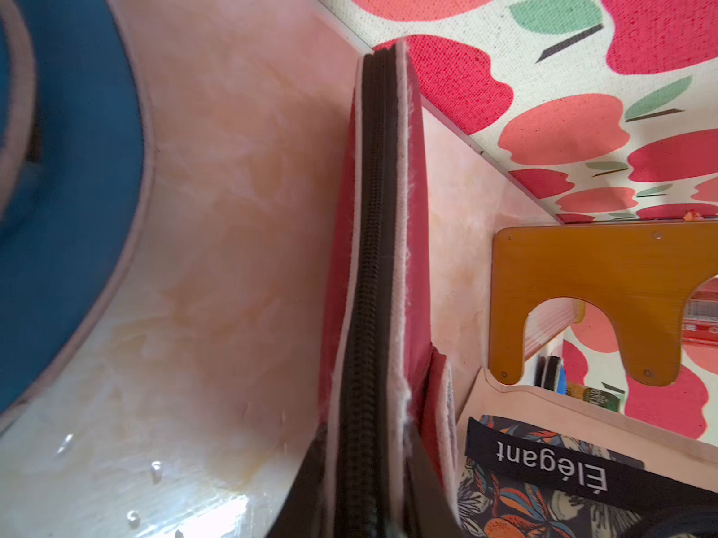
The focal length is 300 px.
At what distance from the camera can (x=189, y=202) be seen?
13.9 centimetres

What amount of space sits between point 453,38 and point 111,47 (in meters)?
0.234

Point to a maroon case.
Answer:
(371, 279)

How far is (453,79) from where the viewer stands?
0.925ft

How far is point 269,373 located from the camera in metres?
0.173

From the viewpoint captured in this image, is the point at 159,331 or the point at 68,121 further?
the point at 159,331

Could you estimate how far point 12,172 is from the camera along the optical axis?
7.3 cm

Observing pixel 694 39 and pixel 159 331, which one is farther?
pixel 694 39

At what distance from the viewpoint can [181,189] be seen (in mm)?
137

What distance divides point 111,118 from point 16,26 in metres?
0.025

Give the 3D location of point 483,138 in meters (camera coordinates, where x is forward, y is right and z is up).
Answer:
(0.393, 0.162, 0.160)

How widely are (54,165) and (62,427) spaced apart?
3.58 inches

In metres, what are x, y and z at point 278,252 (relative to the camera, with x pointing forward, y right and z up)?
(0.174, -0.047, 0.009)

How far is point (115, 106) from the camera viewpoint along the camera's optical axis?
0.310 feet

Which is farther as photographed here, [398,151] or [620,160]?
[620,160]

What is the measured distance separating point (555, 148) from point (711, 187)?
337mm

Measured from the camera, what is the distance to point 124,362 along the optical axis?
12.5 centimetres

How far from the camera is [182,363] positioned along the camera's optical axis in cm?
14.1
